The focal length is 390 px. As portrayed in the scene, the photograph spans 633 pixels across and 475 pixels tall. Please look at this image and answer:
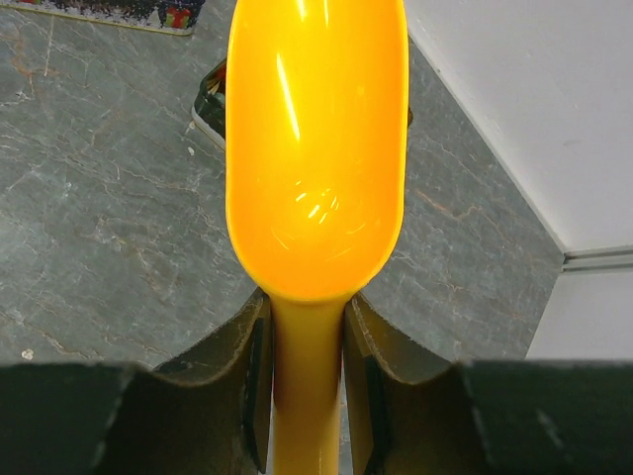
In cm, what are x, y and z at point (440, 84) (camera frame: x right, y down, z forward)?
(17.6, -21.6, 53.9)

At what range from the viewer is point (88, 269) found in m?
0.30

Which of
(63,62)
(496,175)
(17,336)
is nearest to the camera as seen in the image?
(17,336)

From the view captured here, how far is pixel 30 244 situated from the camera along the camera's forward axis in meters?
0.28

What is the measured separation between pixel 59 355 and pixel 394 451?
0.998 feet

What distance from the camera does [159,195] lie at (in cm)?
33.5

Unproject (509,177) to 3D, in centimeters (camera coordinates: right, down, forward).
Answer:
(29.8, -9.3, 58.7)

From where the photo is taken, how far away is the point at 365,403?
81 millimetres

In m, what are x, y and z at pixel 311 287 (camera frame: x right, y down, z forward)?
(-0.001, 0.016, 0.124)

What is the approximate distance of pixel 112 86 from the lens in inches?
12.92

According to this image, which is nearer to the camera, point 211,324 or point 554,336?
point 211,324

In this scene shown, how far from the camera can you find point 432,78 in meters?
0.53

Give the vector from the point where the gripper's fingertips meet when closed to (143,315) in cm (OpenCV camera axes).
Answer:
(-13.8, 4.2, 16.6)

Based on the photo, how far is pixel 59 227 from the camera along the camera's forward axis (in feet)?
0.97

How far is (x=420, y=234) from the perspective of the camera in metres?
0.48

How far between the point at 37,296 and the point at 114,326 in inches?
2.26

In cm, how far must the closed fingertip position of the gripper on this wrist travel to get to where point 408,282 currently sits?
33.0

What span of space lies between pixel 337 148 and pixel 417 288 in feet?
1.21

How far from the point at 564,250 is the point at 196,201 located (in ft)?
1.97

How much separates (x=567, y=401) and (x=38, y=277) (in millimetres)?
339

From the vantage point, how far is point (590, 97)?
1.570 feet

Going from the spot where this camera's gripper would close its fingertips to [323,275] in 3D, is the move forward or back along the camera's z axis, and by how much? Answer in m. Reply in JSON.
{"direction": "back", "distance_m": 0.026}

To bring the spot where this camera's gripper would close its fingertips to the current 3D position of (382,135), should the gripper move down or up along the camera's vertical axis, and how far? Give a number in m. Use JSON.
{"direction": "up", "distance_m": 0.055}

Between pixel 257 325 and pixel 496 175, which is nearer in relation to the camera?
pixel 257 325

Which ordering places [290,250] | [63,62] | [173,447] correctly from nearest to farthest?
[173,447] → [290,250] → [63,62]

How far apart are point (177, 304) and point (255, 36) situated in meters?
0.26
